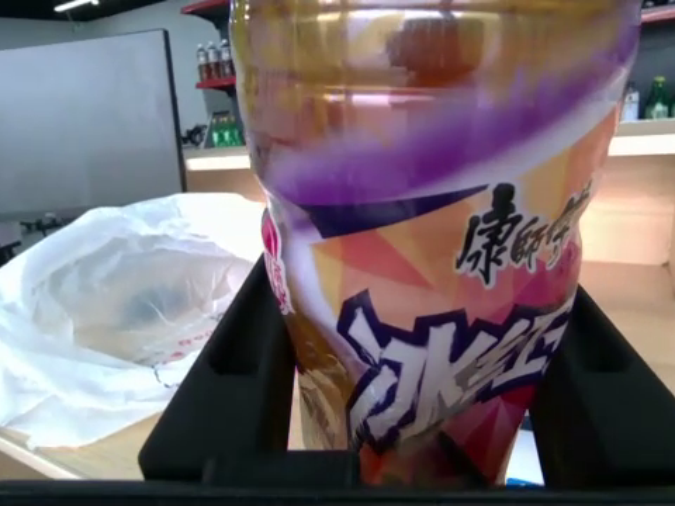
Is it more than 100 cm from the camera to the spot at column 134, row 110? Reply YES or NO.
NO.
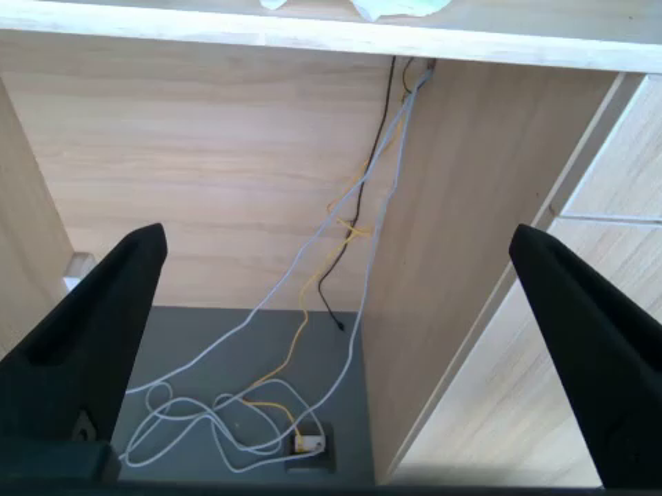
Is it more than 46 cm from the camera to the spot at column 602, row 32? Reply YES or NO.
NO.
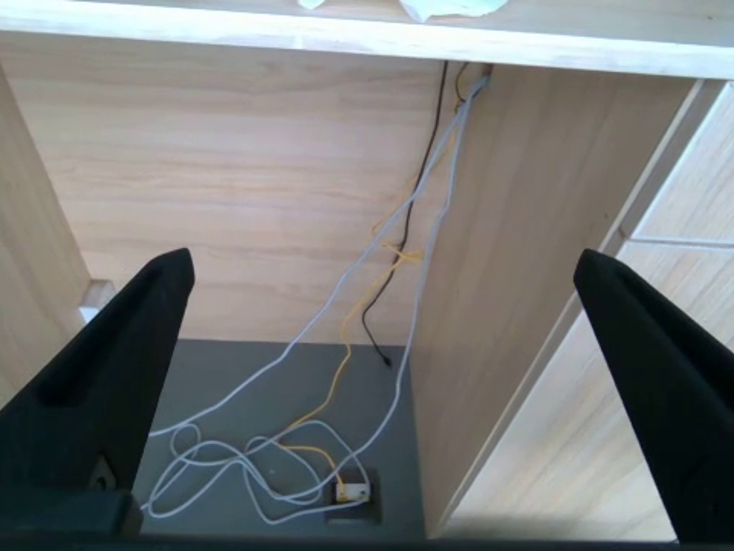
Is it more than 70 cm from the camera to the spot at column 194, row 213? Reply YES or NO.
YES.
